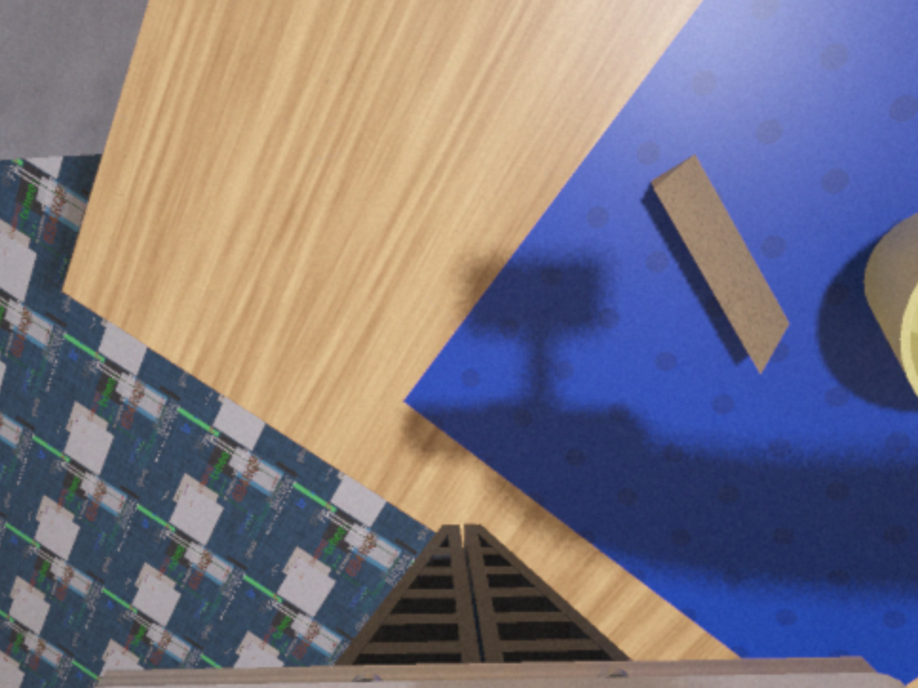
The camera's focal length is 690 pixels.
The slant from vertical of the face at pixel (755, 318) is 27°.
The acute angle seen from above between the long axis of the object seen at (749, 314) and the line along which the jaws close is 56°.
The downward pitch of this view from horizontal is 69°.
